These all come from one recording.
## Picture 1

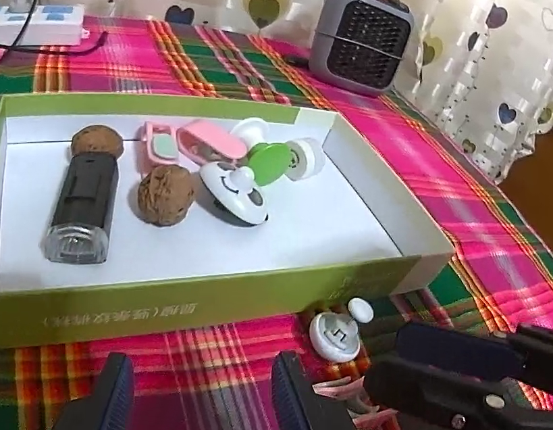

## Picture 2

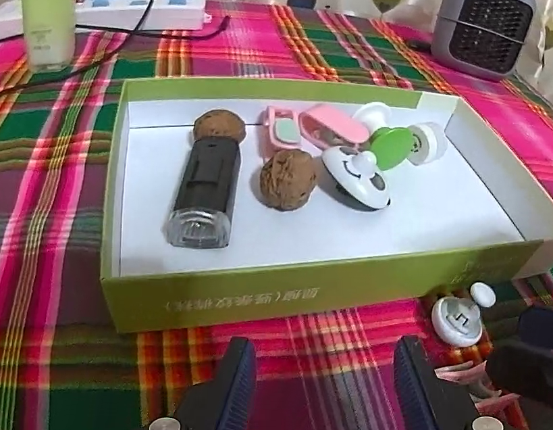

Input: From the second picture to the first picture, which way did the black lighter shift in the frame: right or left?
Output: Left.
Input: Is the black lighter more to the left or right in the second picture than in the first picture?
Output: Right.
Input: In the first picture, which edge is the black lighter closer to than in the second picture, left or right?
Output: Left.
